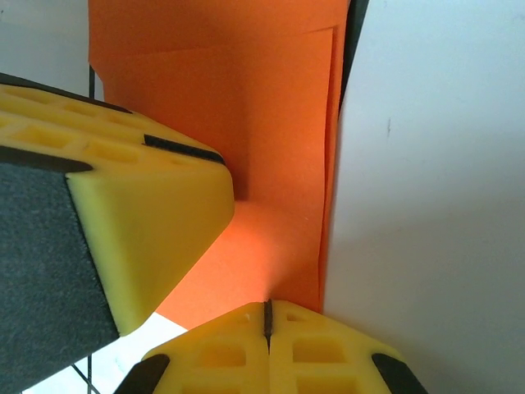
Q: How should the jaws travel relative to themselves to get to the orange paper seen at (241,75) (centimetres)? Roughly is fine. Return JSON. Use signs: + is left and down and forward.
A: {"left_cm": 1, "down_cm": -6, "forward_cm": 2}
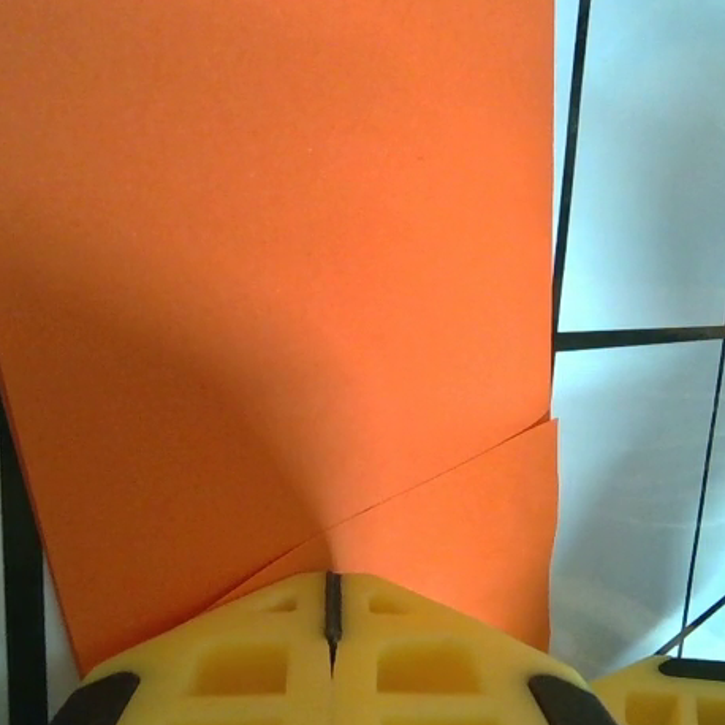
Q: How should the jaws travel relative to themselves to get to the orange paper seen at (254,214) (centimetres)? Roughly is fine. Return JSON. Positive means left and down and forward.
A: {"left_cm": 1, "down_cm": -6, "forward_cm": 1}
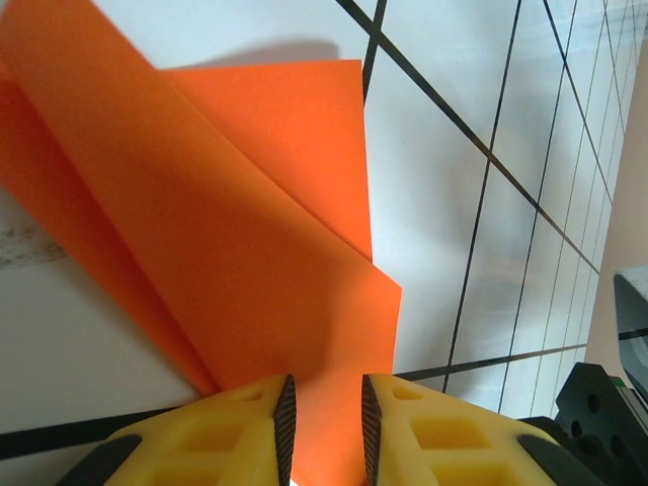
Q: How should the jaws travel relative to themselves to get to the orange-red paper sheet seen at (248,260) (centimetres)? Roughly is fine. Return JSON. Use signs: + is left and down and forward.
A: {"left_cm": 2, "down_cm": -3, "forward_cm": 0}
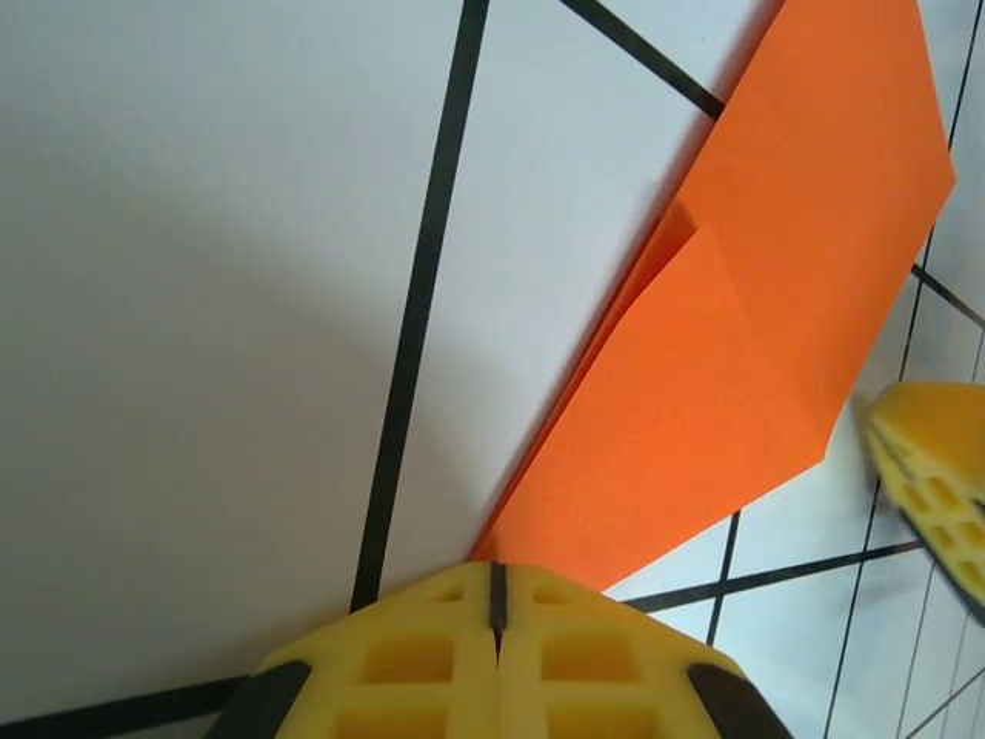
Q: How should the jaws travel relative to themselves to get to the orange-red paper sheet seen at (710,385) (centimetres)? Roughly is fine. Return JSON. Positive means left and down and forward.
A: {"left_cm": -4, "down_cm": -1, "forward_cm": 4}
